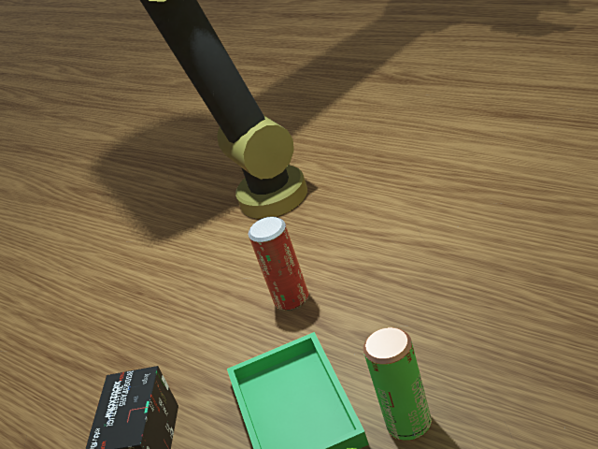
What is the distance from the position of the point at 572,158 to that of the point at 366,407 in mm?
560

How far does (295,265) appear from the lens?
1.13m

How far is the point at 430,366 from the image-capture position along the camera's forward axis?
101.1 cm

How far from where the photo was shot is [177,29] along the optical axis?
46.26 inches

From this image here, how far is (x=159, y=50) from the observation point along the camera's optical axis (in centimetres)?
215.5

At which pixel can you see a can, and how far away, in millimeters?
(397, 383), 871 millimeters

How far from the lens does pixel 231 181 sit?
1.50 m

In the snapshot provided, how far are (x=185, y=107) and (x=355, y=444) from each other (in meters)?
1.07

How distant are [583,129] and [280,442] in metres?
0.74

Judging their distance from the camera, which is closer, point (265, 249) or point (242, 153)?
point (265, 249)

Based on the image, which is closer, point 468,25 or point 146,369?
point 146,369

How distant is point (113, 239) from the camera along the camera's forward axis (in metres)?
1.45

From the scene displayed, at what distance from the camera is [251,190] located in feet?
4.53

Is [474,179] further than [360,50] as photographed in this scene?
No

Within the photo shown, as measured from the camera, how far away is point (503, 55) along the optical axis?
5.311 feet

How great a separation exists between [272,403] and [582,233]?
490mm

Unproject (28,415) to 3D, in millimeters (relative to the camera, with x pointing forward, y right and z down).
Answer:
(1134, -376, 266)

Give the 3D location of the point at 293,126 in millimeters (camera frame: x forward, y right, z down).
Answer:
(1611, -10, -193)
